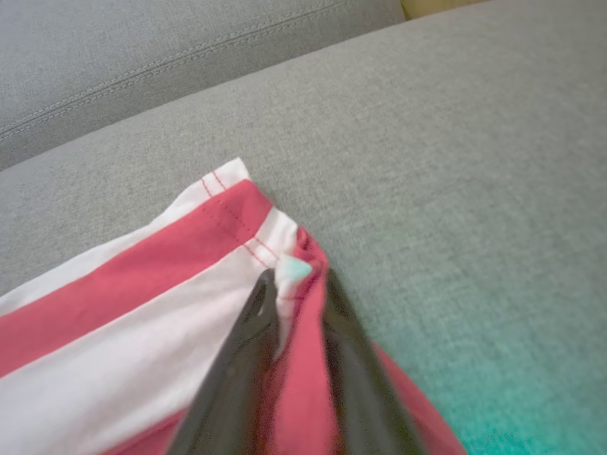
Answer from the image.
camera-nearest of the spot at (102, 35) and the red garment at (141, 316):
red garment at (141, 316)
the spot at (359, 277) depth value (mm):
99
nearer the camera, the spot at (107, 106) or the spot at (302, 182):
spot at (302, 182)
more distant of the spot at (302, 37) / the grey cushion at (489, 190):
spot at (302, 37)
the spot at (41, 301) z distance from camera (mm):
107
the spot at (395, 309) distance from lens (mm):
92
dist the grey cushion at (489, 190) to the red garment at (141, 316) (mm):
126
